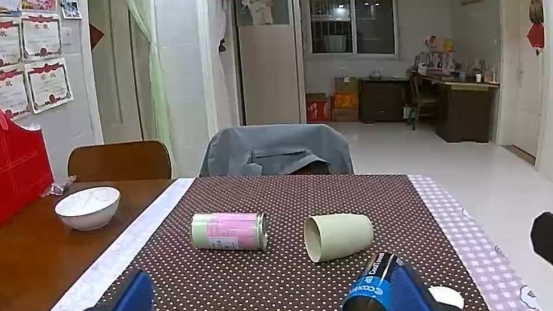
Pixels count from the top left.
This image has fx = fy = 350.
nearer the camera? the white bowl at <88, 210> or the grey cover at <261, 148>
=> white bowl
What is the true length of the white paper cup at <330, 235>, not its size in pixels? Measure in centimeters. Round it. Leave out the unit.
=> 12
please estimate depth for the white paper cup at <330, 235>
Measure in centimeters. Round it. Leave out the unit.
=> 55
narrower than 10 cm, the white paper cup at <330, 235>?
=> yes
